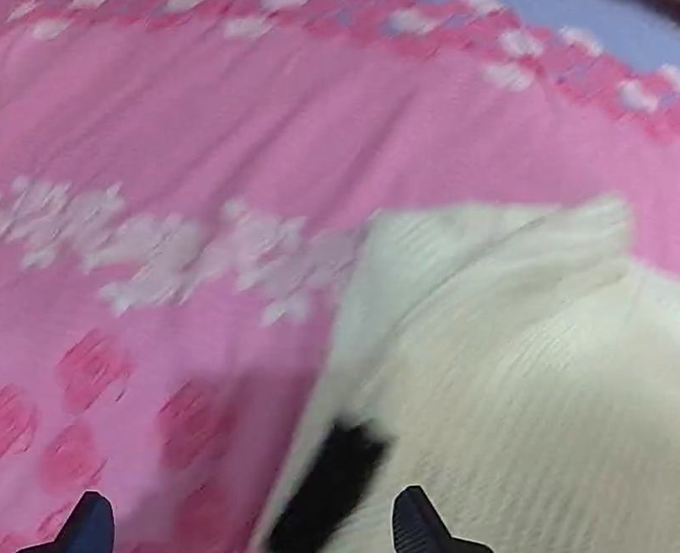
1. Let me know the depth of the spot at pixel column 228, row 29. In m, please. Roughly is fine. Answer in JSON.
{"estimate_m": 0.37}
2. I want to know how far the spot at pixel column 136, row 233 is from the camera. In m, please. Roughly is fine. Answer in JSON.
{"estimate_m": 0.26}
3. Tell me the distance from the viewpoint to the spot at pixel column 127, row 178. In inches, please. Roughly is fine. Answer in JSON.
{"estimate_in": 11}
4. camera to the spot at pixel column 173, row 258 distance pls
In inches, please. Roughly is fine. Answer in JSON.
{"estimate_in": 10}
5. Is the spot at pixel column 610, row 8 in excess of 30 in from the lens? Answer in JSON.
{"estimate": false}
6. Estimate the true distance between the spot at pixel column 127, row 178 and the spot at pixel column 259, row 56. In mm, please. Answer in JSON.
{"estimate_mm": 138}
